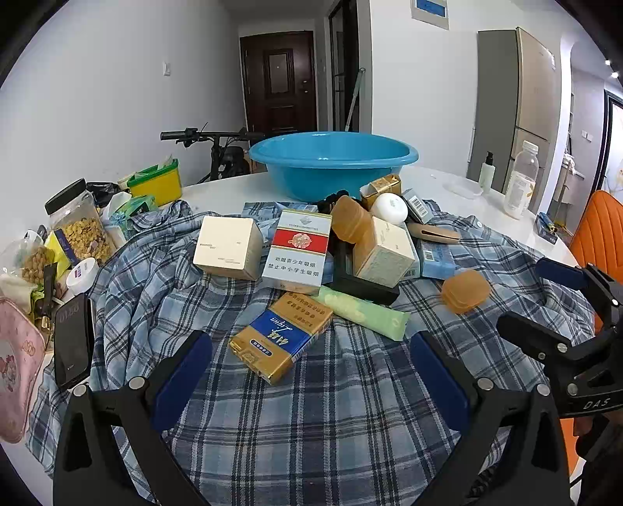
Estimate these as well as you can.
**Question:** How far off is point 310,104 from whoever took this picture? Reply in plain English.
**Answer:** Approximately 346.3cm.

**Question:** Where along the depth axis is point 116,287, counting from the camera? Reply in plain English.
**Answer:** Maybe 22.9cm.

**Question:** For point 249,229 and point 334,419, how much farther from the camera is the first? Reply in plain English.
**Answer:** by 8.3cm

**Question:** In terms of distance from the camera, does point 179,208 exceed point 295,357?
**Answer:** yep

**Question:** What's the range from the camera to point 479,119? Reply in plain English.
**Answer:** Roughly 130.6cm from the viewpoint.

